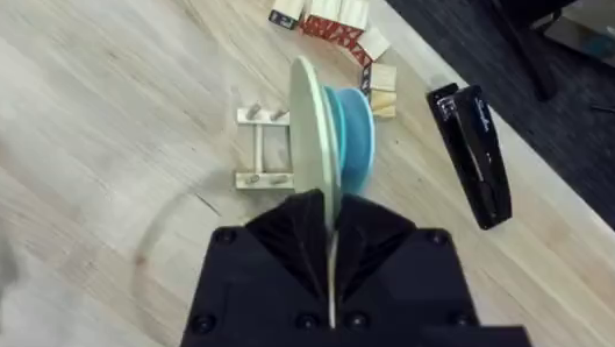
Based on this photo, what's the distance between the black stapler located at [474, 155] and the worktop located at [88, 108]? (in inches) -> About 16.4 in apart.
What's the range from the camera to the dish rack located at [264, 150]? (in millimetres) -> The camera is 465 mm from the dish rack located at [264, 150].
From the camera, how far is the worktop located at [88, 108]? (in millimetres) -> 427 mm or so.
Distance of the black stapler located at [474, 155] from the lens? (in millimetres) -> Estimated at 487 mm.
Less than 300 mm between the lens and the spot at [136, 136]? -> no
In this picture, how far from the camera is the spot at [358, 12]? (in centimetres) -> Estimated at 43.4 cm.
